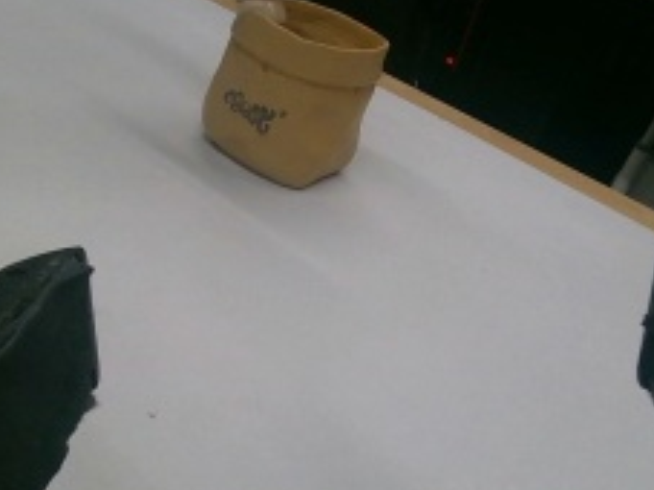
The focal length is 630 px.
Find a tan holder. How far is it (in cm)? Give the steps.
Position in the image: (292, 93)
Edges: (220, 68), (362, 115)
Apparent size = sqrt((362 - 220)^2 + (115 - 68)^2) = 150 px
Physical size: about 7.6 cm
Depth = focal length * physical size / apparent size = 630 * 7.6 / 150 = 31.9 cm
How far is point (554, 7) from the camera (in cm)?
161.1
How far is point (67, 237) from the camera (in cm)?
24.5
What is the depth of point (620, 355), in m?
0.276
